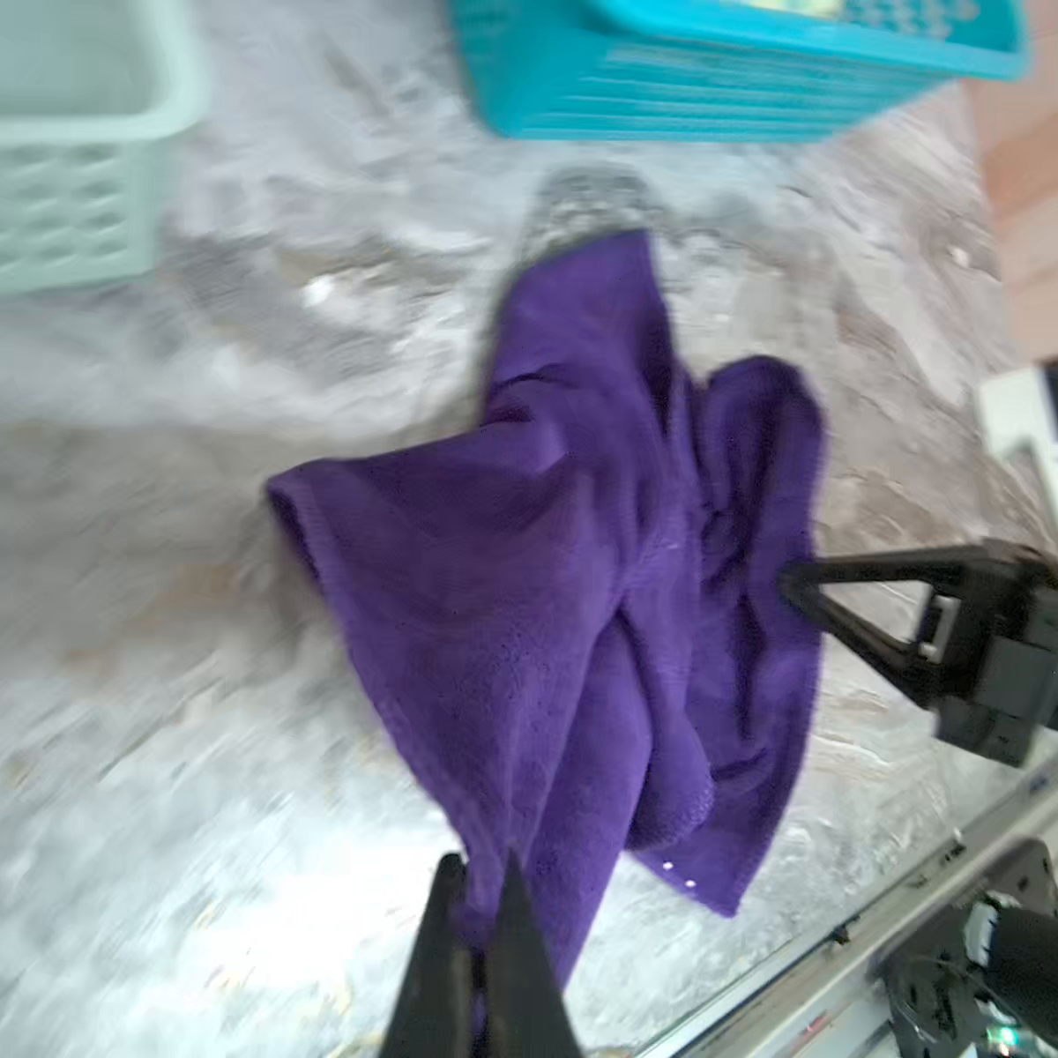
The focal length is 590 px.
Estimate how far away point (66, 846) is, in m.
0.19
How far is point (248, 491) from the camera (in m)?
0.22
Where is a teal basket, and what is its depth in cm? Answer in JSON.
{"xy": [578, 68], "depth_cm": 23.8}
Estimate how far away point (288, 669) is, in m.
0.22
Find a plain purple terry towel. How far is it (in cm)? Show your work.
Position in the image: (661, 482)
Edges: (497, 349), (743, 895)
Size in pixels = sqrt((743 - 497)^2 + (895 - 349)^2) = 599 px
Actual size ≈ 27.7 cm
Distance = focal length * actual size / size in pixels = 590 * 27.7 / 599 = 27.3 cm
